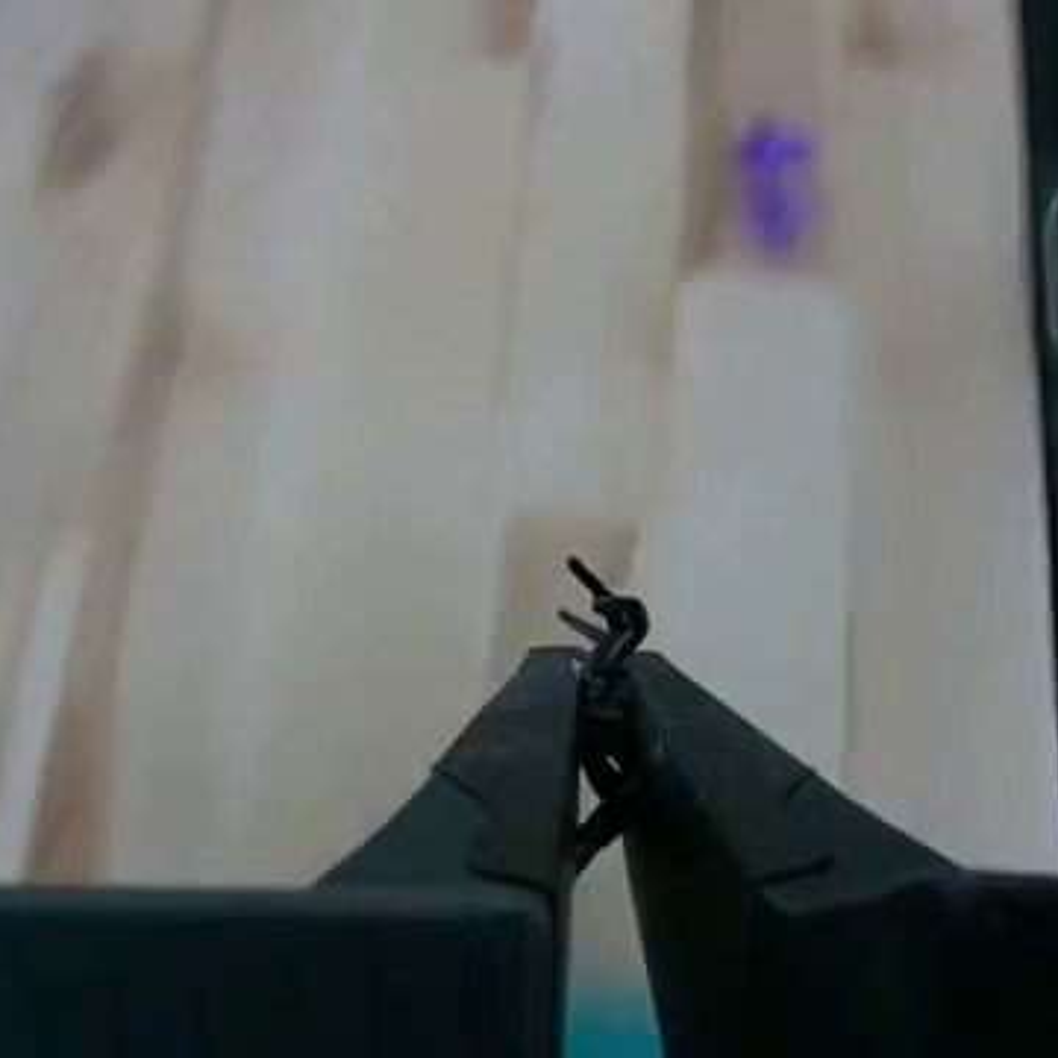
### Planning a pinch grasp: is the small purple trinket narrower than the 2 in finger gap?
yes

### Range to the small purple trinket (inches)? Just the number.
10.2

